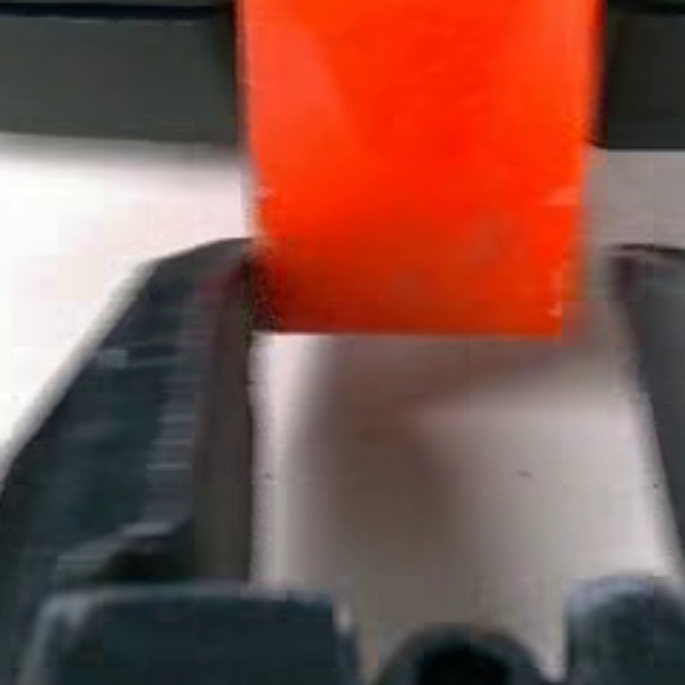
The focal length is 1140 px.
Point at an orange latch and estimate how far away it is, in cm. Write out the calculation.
Pixel: (419, 24)
Edge pixels: (245, 104), (594, 104)
Size in pixels = 594 − 245 = 349 px
Physical size ≈ 2.8 cm
Depth = focal length × physical size / size in pixels = 1140 × 2.8 / 349 = 9.1 cm
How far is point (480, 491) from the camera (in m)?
0.109
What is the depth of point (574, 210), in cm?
9.4
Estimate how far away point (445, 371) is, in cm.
11.7
